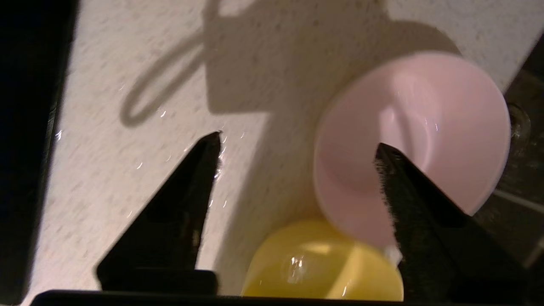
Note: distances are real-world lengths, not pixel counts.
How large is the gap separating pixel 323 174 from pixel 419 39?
0.114 m

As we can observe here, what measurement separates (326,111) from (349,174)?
5.3cm

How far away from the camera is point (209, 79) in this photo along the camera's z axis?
0.582 ft

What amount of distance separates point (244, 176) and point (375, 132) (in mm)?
102

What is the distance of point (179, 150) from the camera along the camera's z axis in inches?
7.47

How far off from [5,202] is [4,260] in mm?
48

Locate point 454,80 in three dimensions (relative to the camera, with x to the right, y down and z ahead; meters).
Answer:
(0.117, -0.048, 0.177)

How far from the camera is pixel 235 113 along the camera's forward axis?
18.7 centimetres

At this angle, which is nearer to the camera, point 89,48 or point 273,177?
point 89,48

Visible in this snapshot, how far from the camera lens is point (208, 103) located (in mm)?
182

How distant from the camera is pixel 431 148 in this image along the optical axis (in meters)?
0.216

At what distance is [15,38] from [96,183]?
3.76 inches

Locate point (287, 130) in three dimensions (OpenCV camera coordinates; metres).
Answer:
(0.010, -0.018, 0.196)

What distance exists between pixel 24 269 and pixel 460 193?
323 mm

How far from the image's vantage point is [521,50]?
8.01 inches

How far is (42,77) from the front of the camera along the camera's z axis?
0.164 meters

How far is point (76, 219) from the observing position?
0.644ft

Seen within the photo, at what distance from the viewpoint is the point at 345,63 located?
0.187 metres

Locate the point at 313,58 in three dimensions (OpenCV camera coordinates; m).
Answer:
(0.026, -0.065, 0.183)
